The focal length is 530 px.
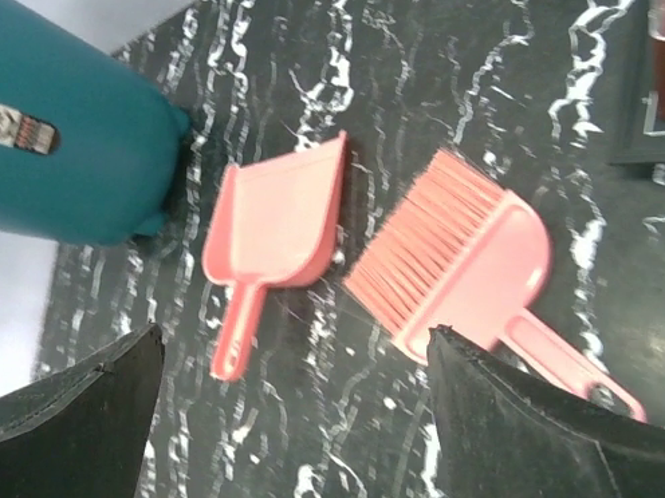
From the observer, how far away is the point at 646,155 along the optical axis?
0.270 metres

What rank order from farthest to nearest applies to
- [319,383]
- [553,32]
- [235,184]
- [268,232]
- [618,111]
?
[235,184], [268,232], [319,383], [553,32], [618,111]

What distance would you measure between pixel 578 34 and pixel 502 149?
0.079 metres

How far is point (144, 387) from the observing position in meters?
0.130

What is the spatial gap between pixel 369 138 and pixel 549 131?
0.137m

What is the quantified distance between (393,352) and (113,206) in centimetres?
33.1

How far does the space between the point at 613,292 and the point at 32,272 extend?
77.2 centimetres

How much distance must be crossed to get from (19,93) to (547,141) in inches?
16.03

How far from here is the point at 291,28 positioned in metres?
0.513

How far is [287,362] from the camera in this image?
416 mm

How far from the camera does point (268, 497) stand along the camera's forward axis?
1.302 feet

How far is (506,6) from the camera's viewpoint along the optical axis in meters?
0.367

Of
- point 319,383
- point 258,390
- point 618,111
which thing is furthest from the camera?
point 258,390

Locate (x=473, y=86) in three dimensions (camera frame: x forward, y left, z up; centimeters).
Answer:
(36.8, -9.6, 11.1)

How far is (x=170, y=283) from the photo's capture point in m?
0.547

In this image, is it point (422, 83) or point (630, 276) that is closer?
point (630, 276)

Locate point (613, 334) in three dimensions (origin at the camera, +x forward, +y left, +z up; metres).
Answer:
(0.279, -0.145, -0.044)

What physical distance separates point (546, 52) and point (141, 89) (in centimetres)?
38.7

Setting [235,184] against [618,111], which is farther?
[235,184]

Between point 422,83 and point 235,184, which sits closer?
point 422,83

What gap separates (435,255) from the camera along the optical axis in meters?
0.346

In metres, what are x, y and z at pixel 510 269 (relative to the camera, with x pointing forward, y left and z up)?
(0.315, -0.104, -0.012)

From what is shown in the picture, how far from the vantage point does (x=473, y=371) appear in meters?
0.111
